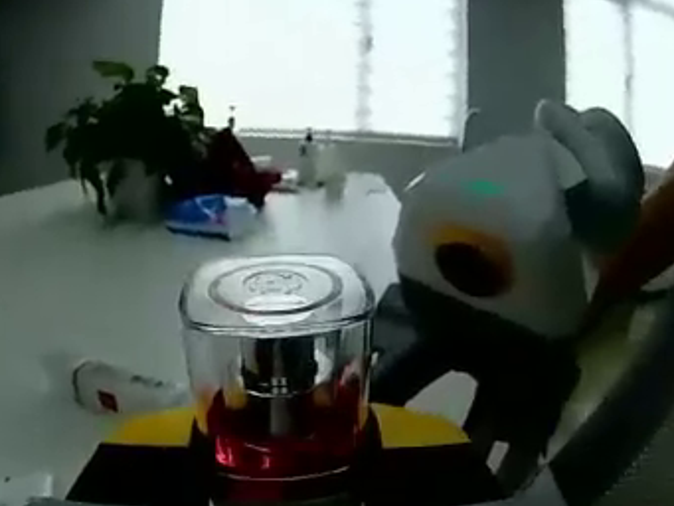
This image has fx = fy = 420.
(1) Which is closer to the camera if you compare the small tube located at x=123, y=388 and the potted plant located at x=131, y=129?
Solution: The small tube
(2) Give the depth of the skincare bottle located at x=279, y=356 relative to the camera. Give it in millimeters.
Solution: 79 millimeters
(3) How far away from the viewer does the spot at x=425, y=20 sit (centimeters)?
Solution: 209.7 centimeters
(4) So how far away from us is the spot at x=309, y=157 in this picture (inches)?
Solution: 56.9 inches
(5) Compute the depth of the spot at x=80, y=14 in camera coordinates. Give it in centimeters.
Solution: 194.1 centimeters
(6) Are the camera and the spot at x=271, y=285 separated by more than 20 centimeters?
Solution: No
